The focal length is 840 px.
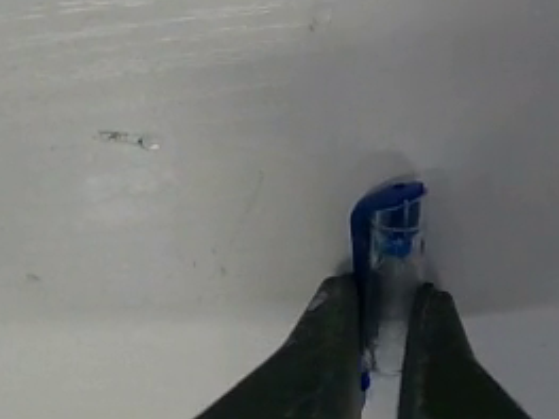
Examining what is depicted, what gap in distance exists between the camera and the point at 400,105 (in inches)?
4.57

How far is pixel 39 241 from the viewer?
0.455 ft

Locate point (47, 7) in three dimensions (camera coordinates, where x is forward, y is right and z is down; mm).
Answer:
(118, -30, -27)

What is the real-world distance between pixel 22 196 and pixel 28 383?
0.039 m

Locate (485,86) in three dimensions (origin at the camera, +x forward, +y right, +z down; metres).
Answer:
(0.112, 0.028, -0.017)

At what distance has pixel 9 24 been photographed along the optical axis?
12.1 cm

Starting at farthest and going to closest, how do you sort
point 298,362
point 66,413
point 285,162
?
point 66,413 > point 285,162 > point 298,362

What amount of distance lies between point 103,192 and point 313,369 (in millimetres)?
48

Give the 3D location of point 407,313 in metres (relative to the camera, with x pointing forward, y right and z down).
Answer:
(0.129, 0.020, 0.016)

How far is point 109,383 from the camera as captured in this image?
0.152 meters

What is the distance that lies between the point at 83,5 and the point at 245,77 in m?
0.023

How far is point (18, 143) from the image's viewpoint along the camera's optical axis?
0.130m

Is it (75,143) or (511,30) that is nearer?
(511,30)

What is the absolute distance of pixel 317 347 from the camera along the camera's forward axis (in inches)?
4.28

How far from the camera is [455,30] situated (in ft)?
0.359

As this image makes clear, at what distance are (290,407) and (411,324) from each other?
1.47 inches

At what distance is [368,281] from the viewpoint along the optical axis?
0.428 ft

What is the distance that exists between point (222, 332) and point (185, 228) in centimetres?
2.1

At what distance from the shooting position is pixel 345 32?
0.112m

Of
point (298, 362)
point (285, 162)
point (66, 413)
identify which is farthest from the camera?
point (66, 413)

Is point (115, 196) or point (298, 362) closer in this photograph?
point (298, 362)

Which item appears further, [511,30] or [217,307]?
[217,307]

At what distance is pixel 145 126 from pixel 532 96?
0.055 m
